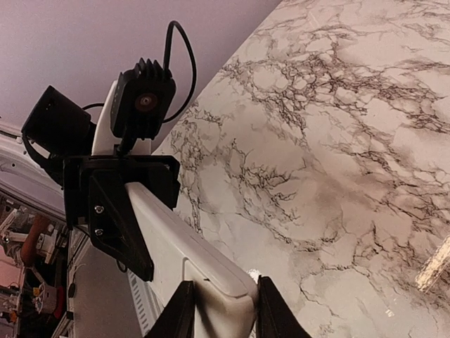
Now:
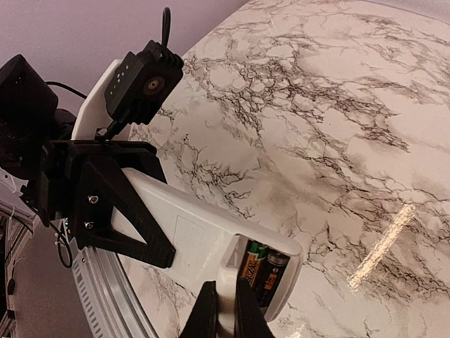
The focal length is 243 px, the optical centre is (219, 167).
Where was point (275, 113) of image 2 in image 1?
[319, 110]
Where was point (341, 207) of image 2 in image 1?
[388, 205]
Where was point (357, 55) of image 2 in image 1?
[396, 39]
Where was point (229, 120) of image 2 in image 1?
[274, 120]
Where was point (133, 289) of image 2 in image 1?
hidden
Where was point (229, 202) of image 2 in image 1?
[275, 204]
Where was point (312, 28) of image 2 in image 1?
[348, 17]
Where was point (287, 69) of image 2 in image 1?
[328, 62]
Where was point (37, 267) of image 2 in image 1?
[96, 272]
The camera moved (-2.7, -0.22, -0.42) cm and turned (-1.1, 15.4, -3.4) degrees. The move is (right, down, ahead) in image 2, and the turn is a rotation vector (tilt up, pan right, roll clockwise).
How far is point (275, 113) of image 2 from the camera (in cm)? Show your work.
Same point in image 1: (319, 110)
Lens distortion: too large to triangulate
Depth by eye ≈ 34.5 cm
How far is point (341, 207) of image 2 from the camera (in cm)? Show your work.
Same point in image 1: (388, 205)
Lens distortion: too large to triangulate
Depth by eye ≈ 24.0 cm
